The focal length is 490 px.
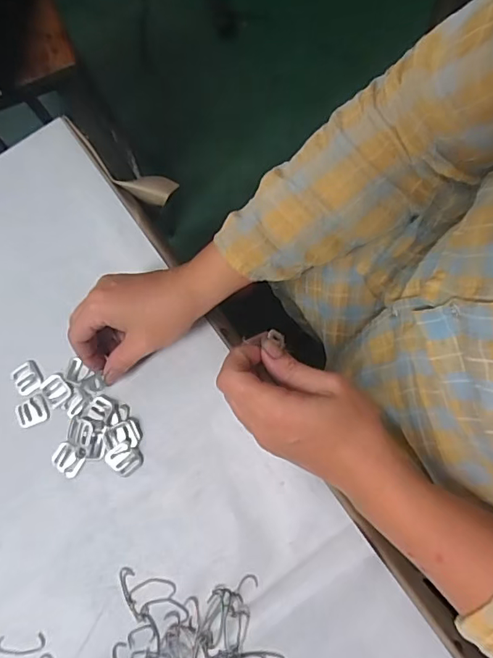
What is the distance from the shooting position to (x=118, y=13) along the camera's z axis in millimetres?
1396

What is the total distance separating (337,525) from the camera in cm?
39.9

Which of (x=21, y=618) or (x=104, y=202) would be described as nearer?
(x=21, y=618)

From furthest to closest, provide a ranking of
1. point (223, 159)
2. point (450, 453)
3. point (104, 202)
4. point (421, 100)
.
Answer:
point (223, 159) → point (104, 202) → point (450, 453) → point (421, 100)

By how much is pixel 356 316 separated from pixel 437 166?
0.718 feet

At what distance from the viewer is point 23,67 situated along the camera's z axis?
0.683m

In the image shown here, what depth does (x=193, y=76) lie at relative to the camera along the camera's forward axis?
132.4cm

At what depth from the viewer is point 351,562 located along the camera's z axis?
0.391 metres

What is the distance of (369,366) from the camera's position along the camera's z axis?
0.445 m

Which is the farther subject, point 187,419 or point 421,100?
point 187,419

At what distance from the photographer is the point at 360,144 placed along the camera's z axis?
327 mm

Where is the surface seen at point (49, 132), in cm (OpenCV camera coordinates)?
(-19.7, -19.6, 48.5)

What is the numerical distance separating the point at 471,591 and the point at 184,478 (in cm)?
22.5

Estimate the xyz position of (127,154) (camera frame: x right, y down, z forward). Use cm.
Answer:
(-28.7, -42.2, 116.7)

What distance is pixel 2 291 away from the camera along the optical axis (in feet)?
1.507

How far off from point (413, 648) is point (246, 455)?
0.192 m

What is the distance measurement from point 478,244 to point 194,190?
3.759ft

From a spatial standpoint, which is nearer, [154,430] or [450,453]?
[450,453]

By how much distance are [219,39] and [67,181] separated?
112.8cm

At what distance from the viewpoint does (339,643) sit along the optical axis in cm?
38.9

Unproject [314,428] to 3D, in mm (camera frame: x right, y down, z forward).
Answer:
(41, 59, 294)

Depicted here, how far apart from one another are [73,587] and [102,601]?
0.026 metres

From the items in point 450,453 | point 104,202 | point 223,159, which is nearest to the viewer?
point 450,453
